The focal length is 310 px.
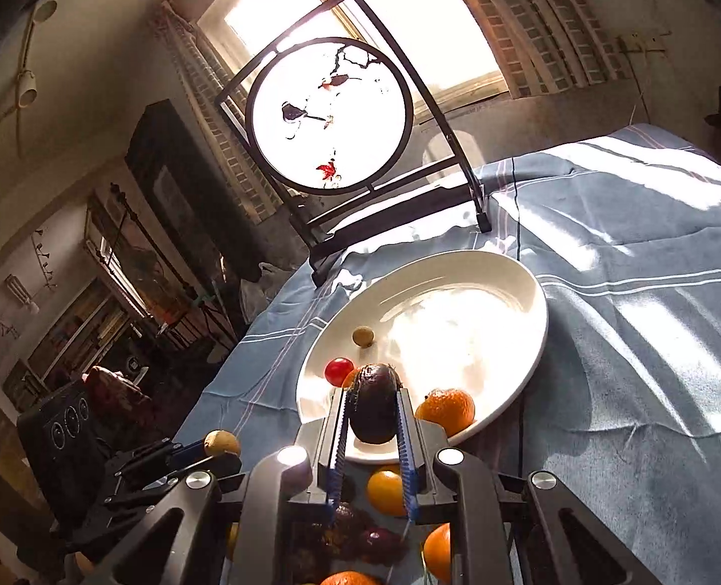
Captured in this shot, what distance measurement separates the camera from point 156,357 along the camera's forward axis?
3.305 meters

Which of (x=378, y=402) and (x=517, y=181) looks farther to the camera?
(x=517, y=181)

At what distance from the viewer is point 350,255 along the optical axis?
0.626 meters

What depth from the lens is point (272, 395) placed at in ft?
1.265

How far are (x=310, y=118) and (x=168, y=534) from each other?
57.0cm

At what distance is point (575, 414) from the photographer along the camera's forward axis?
0.513 feet

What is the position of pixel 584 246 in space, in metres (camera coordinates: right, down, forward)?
(0.249, -0.058, 0.277)

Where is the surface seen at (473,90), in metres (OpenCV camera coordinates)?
(0.393, -0.742, 0.887)

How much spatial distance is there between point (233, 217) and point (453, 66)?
1386 mm

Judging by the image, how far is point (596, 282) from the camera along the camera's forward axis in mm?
234

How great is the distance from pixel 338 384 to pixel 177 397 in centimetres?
304.0

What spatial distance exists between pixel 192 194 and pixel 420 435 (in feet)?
6.005

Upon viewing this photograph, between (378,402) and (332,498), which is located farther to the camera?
(378,402)

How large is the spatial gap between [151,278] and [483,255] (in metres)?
2.709

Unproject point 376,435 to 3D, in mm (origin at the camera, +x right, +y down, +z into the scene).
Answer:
(6, 58, 115)

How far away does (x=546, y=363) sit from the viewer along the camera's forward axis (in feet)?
0.655

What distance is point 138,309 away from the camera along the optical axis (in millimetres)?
3176

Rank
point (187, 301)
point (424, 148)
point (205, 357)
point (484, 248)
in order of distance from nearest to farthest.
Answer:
point (484, 248) → point (424, 148) → point (187, 301) → point (205, 357)

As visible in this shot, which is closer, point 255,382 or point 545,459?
point 545,459

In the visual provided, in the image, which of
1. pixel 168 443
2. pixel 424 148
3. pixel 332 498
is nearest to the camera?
pixel 332 498

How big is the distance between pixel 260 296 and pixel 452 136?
3.822 ft

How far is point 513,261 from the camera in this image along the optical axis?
27.3 centimetres

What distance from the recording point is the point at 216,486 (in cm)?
6.3
